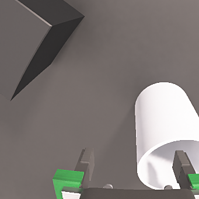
(1) How far does pixel [123, 104] lie from the point of view of this shot?
Solution: about 24.0 cm
(2) If I'm looking through this camera, how far away is the mug located at [168, 125]?
Solution: about 14.5 cm
(3) Which of these is closer to the viewer: pixel [30, 129] or the box located at [15, 32]?
Solution: the box located at [15, 32]
(4) Is distance camera to pixel [59, 80] smaller than 30 cm? Return a boolean.
Solution: true
(5) Please tell me the depth of pixel [134, 46] as seen from the camera.
Solution: about 20.3 cm
(6) What's the front-to-back distance from pixel [130, 22] to pixel [27, 121], relative to the camera?
Solution: about 8.5 cm
(7) What distance is pixel [28, 129] from the camera at?
Solution: about 28.4 cm
